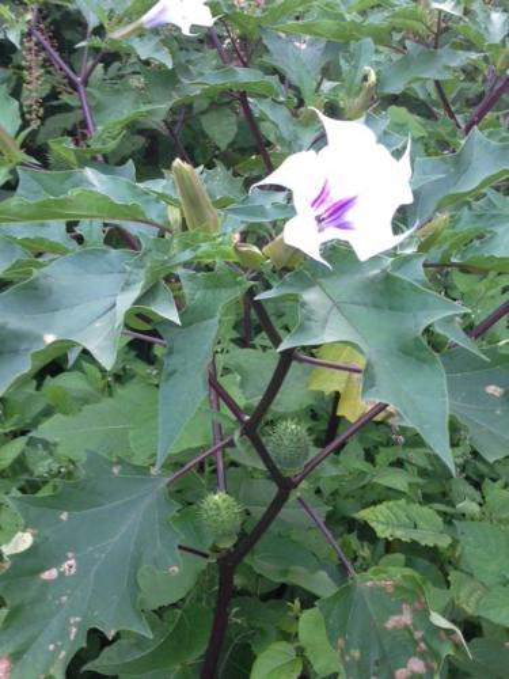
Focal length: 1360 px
Input: Any idea how wide the flower center at <331, 209> is?
[1] 25 mm
[2] 37 mm
Output: 1
